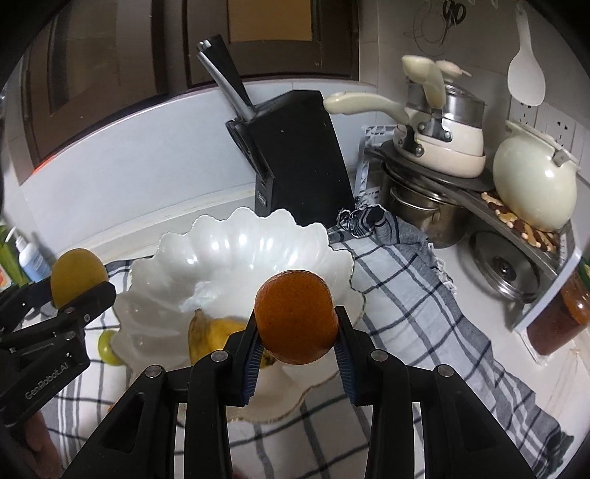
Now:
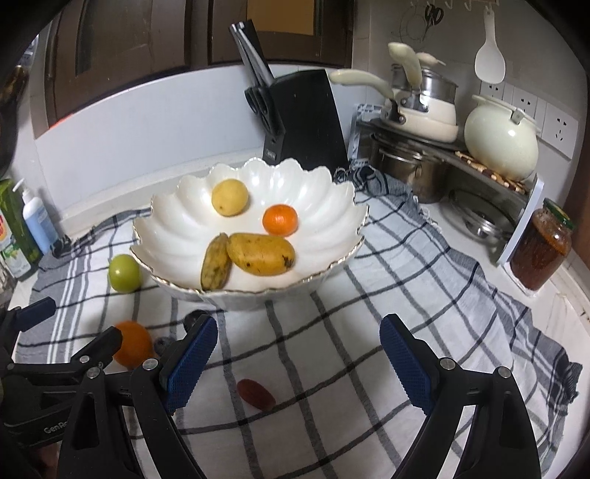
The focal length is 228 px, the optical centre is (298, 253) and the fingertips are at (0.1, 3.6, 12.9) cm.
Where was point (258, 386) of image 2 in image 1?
out of view
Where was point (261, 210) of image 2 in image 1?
[250, 277]
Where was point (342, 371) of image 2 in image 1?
[314, 471]
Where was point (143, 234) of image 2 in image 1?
[123, 317]
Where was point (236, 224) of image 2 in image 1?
[223, 292]
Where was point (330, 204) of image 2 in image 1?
[325, 275]
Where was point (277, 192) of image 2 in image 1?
[266, 254]
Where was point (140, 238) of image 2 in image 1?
[120, 324]
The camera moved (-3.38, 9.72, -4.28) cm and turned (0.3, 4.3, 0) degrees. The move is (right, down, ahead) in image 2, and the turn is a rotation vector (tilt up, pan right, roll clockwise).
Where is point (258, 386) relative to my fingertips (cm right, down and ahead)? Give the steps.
In image 1: out of view, so can't triangulate
Depth by eye ≈ 15.7 cm
Right of the camera ≈ -3.1 cm
Down from the camera ≈ 10.6 cm
From the fingertips = (right, down, depth) - fingertips = (-3.1, 10.6, 15.7) - (0.1, 3.6, 12.9) = (-3.2, 7.0, 2.8) cm
Is that point where the fingertips would close? no
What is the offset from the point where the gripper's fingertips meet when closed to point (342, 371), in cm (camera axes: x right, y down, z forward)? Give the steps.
In image 1: (314, 471)
Lens distortion: too large to triangulate
Depth by eye ≈ 18.0 cm
Right of the camera ≈ 3.9 cm
Down from the camera ≈ 10.6 cm
From the fingertips = (right, down, depth) - fingertips = (3.9, 10.6, 18.0) - (0.1, 3.6, 12.9) = (3.8, 7.0, 5.1) cm
Is that point where the fingertips would close? no
